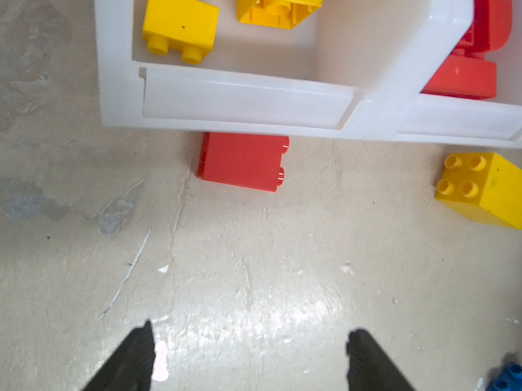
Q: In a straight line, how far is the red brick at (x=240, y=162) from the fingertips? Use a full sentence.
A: From the end effector fingertips to the red brick at (x=240, y=162) it is 0.084 m.
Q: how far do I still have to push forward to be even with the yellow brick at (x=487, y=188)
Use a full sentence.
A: The along-axis distance from the fingertips to the yellow brick at (x=487, y=188) works out to 0.104 m.
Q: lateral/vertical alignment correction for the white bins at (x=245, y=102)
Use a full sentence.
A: The planar move that aligns the end effector with the white bins at (x=245, y=102) is 0.005 m to the left and 0.043 m up.
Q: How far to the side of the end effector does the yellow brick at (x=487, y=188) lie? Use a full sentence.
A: Taken left-right from the claw, the yellow brick at (x=487, y=188) is located 0.130 m to the right.
